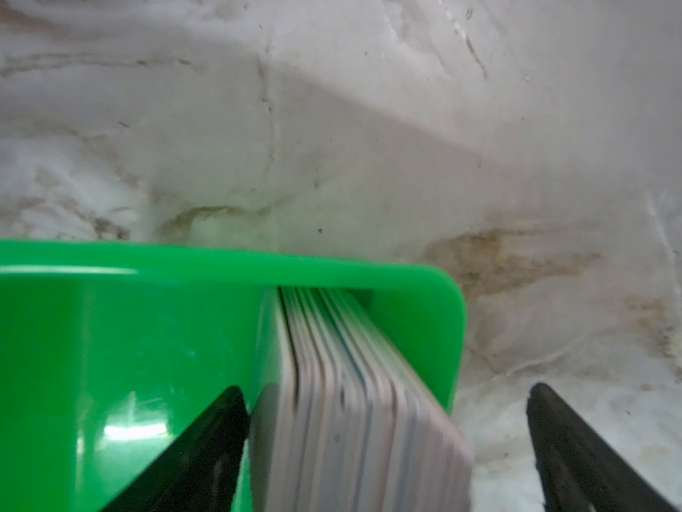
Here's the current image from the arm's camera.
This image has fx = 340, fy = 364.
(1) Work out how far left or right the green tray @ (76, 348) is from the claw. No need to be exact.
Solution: 9 centimetres to the left.
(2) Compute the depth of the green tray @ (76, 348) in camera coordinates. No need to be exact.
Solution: ~10 centimetres.
